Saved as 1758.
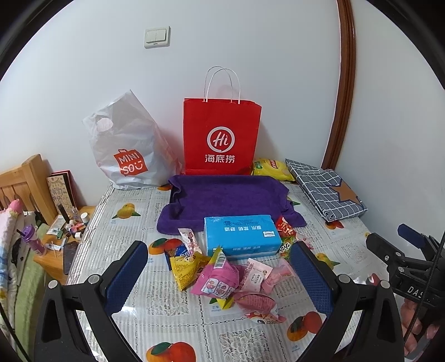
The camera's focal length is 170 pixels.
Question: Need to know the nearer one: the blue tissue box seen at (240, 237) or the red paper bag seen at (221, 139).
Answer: the blue tissue box

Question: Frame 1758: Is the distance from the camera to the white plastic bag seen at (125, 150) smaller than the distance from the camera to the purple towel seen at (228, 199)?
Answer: yep

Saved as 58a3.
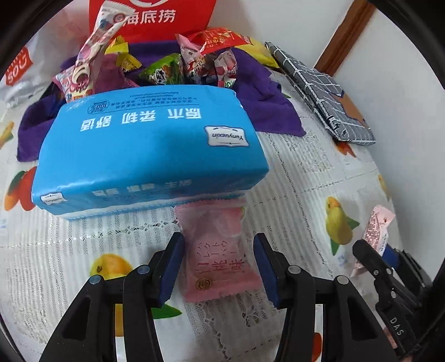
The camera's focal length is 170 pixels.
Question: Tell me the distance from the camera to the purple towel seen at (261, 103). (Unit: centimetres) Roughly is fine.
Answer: about 16 cm

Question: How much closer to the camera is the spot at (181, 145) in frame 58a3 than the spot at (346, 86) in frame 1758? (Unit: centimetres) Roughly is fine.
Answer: 41 cm

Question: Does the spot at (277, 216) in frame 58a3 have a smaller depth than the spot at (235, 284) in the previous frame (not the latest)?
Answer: yep

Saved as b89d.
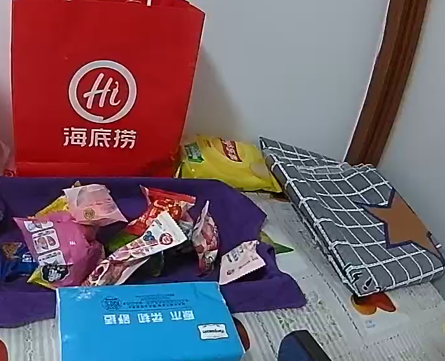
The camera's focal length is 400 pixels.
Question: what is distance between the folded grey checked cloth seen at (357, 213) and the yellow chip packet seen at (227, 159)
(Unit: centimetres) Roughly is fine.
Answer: about 24 cm

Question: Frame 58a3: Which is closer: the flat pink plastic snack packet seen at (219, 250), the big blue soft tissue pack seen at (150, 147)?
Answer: the big blue soft tissue pack

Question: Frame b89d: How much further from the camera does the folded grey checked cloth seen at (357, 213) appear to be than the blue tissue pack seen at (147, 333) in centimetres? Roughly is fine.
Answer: about 35 cm

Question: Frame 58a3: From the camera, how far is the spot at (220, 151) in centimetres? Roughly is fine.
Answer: about 9 cm

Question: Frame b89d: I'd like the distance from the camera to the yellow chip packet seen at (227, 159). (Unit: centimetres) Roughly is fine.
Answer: about 63 cm

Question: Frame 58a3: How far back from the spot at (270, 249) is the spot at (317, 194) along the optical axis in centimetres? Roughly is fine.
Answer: about 8 cm

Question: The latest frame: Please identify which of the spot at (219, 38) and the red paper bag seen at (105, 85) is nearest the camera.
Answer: the red paper bag seen at (105, 85)

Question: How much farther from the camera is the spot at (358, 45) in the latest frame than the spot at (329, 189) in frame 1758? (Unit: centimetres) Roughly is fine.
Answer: 16 cm

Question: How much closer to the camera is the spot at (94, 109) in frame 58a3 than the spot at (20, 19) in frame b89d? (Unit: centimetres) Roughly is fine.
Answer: 30 cm

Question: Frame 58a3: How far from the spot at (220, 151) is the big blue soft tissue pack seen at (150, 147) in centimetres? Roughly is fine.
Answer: about 4 cm

